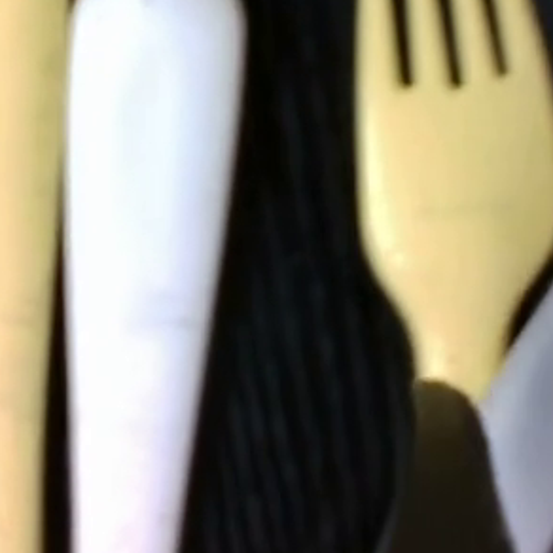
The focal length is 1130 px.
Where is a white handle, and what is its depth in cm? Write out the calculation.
Location: (158, 25)
Endpoints: (67, 262), (219, 272)
Span in pixels = sqrt((219 - 67)**2 + (272 - 262)**2) = 152 px
True span ~ 2.0 cm
Distance from the camera = focal length * true span / span in pixels = 1130 * 2.0 / 152 = 14.9 cm
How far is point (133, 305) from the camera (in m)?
0.147
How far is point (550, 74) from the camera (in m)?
0.153
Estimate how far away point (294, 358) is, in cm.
15.8
